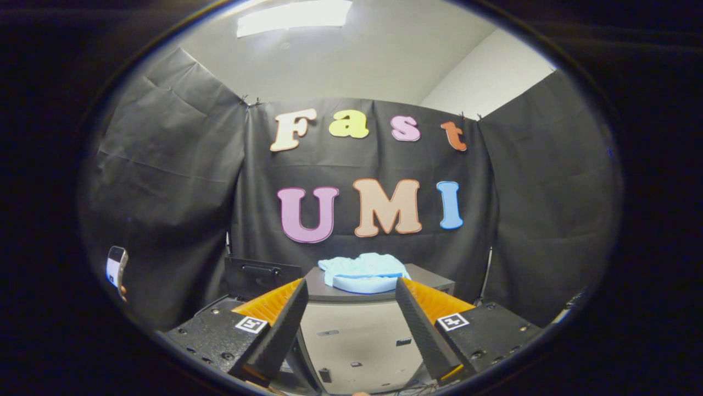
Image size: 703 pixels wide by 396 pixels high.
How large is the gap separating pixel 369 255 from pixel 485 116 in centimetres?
131.6

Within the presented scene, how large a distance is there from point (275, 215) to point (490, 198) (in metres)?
1.204

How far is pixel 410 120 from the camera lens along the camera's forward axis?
3.090ft

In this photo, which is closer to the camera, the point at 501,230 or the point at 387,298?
the point at 387,298

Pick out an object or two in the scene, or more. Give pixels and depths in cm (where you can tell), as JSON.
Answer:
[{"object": "small washing machine", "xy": [356, 335], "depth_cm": 30.2}, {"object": "dark lid", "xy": [262, 276], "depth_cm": 55.3}, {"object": "phone", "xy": [116, 265]}]

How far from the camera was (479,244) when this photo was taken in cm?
81.3

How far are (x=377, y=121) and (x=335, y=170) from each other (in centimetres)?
42.8

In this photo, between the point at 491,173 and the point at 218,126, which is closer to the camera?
the point at 218,126

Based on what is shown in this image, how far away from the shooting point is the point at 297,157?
33.88 inches

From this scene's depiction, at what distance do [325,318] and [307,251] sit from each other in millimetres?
520

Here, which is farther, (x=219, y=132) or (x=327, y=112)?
(x=327, y=112)

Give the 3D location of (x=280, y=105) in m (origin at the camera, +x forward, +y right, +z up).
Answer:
(0.947, -0.499, 0.756)

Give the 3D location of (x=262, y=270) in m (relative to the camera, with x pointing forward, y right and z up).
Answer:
(0.550, -0.337, -0.269)

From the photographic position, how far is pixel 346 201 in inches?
32.21

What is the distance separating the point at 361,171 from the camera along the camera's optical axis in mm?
850

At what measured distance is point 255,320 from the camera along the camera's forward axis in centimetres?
6.4

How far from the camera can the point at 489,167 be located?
2.915ft

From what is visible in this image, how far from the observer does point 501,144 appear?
0.786m
